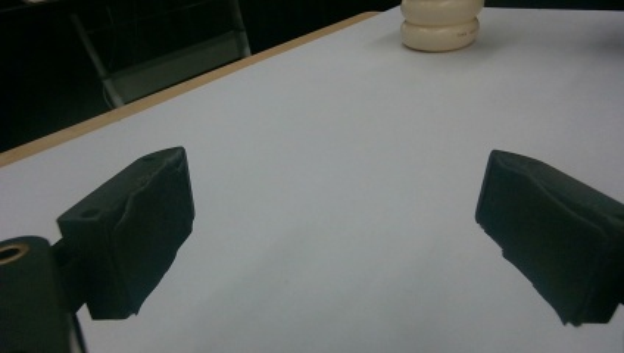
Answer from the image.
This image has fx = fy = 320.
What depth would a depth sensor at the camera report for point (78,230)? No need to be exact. From the lens, point (78,230) is about 6 centimetres away.
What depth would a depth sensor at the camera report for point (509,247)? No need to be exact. From the lens, point (509,247) is about 8 centimetres away.
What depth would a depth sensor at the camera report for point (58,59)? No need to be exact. From the lens, point (58,59) is about 151 centimetres away.
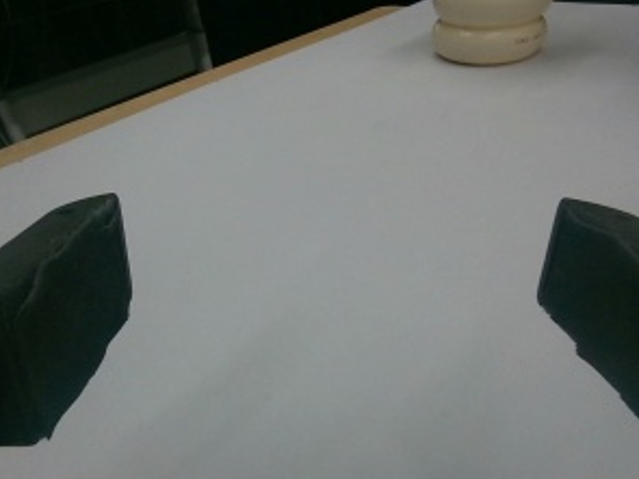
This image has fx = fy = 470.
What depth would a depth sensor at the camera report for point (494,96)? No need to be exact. From the lens, point (494,96) is about 39 centimetres away.
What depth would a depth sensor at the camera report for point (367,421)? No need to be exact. From the lens, point (367,421) is about 17 centimetres away.
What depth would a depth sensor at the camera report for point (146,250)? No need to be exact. From the lens, point (146,250) is about 26 centimetres away.
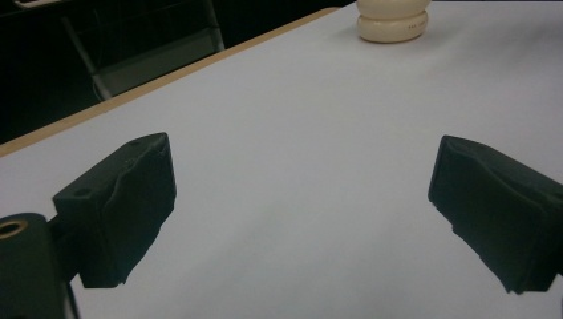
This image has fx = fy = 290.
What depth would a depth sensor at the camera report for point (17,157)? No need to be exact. From the lens, point (17,157) is about 32 centimetres away.
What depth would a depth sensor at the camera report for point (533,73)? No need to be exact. From the lens, point (533,73) is about 30 centimetres away.
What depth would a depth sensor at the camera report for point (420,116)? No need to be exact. From the lens, point (420,116) is about 27 centimetres away.
